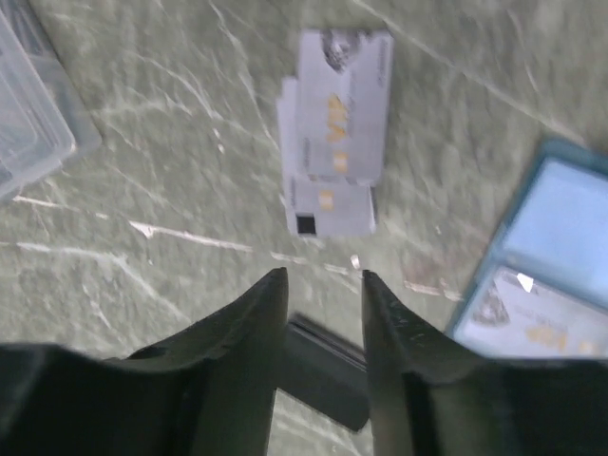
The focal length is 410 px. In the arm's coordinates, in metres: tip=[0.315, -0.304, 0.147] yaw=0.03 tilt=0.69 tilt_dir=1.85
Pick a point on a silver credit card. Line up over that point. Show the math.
Silver credit card: pixel (527, 322)
Spot straight below the gripper: (370, 217)
Gap right in the image ≈ 0.107 m
Gap up in the image ≈ -0.069 m
Image right, in the arm's axes = (cos(yaw), sin(yaw)) = (cos(0.03), sin(0.03)) = (1.000, 0.030)
Image up, in the arm's axes = (-sin(yaw), cos(yaw)) = (-0.030, 1.000)
Move = gap right × image right + gap up × image up = 0.107 × (1.000, 0.030) + (-0.069) × (-0.030, 1.000) = (0.109, -0.066) m
Goal = tip + move = (0.315, -0.304) + (0.109, -0.066) = (0.424, -0.370) m
Length of the move = √(0.109² + (-0.066)²) = 0.127 m
Lined up before the move (within 0.02 m)? 0.127 ≥ 0.02, so no
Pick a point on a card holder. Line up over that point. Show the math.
Card holder: pixel (603, 227)
Spot straight below the gripper: (370, 217)
Gap right in the image ≈ 0.139 m
Gap up in the image ≈ 0.001 m
Image right, in the arm's axes = (cos(yaw), sin(yaw)) = (cos(0.03), sin(0.03)) = (1.000, 0.030)
Image up, in the arm's axes = (-sin(yaw), cos(yaw)) = (-0.030, 1.000)
Move = gap right × image right + gap up × image up = 0.139 × (1.000, 0.030) + 0.001 × (-0.030, 1.000) = (0.139, 0.005) m
Goal = tip + move = (0.315, -0.304) + (0.139, 0.005) = (0.454, -0.299) m
Length of the move = √(0.139² + 0.005²) = 0.139 m
Lined up before the move (within 0.02 m)? 0.139 ≥ 0.02, so no
